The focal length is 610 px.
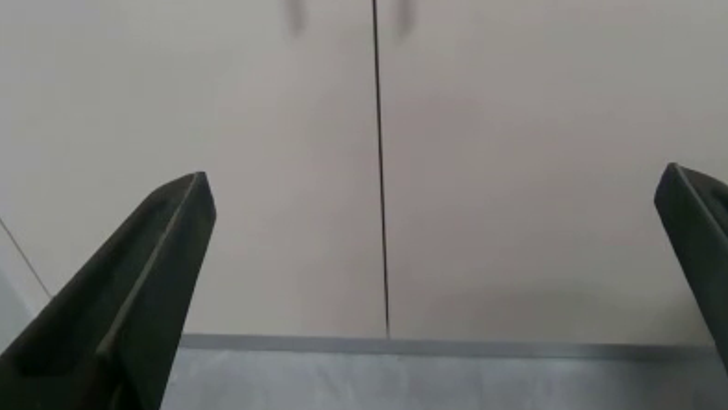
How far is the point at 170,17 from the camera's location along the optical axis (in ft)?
1.37

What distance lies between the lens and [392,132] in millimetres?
465

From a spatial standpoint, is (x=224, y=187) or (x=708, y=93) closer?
(x=708, y=93)

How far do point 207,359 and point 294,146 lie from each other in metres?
0.38

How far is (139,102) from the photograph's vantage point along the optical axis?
46.8cm

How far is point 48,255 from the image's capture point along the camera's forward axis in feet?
1.96

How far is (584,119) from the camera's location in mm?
445

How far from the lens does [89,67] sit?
452mm

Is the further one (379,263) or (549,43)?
(379,263)

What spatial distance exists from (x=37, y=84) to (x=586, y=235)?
1.507 ft

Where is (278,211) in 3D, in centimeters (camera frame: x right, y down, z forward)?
(-7.4, 0.6, 53.2)

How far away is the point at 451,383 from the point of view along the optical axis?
714 mm

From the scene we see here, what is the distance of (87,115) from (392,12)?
9.94 inches

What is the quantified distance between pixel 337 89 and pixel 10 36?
0.765 ft

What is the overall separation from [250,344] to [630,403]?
462mm

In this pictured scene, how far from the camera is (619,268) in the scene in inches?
21.78

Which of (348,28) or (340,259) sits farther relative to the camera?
(340,259)

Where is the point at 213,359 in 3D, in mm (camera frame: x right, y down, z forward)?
(-185, 190, 753)

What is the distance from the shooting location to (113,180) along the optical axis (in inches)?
20.69

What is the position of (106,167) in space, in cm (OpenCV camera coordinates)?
(-21.3, -3.1, 51.5)

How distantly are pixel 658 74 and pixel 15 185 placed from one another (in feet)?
1.73
